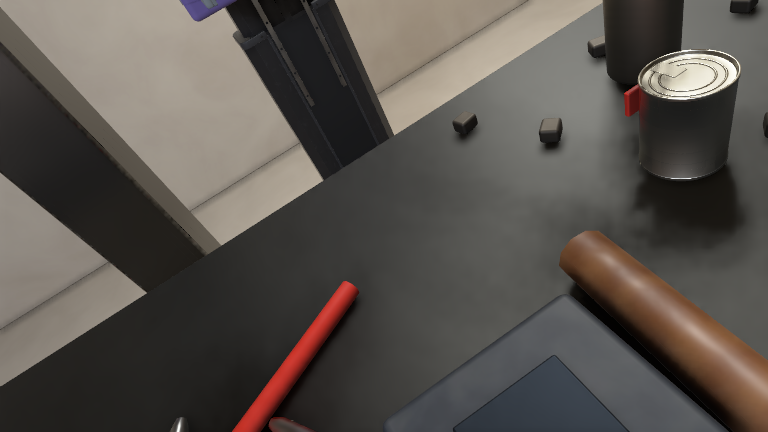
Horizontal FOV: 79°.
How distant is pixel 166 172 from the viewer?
2.12 metres

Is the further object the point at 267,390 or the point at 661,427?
the point at 267,390

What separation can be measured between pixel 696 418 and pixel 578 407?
5.7 cm

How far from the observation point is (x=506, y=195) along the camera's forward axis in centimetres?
49.0

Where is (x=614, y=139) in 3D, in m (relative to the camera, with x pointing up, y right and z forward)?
(0.080, 0.242, 0.488)

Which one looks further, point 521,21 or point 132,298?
point 521,21

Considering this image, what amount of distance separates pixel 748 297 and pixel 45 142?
2.724ft

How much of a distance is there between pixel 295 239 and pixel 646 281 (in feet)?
1.26

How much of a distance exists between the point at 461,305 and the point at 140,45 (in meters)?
1.90

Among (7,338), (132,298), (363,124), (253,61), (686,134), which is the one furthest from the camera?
(7,338)

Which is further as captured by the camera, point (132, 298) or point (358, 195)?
point (132, 298)

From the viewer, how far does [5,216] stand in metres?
1.93

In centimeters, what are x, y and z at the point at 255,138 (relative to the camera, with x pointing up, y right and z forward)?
(37.0, -61.4, 222.0)

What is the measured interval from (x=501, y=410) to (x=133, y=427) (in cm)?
37.8

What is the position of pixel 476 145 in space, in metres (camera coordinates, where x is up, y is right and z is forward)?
(0.086, 0.113, 0.566)

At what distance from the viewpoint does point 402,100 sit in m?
2.25

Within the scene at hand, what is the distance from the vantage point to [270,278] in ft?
1.76

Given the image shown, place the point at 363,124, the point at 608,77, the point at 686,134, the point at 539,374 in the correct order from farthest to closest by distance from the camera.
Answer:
the point at 363,124, the point at 608,77, the point at 686,134, the point at 539,374

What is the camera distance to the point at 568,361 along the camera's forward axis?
0.29m

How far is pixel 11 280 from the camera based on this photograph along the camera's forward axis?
2069 mm

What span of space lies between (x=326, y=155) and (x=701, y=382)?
1002 mm

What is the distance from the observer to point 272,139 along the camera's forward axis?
2.26 meters

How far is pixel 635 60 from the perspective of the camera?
510mm
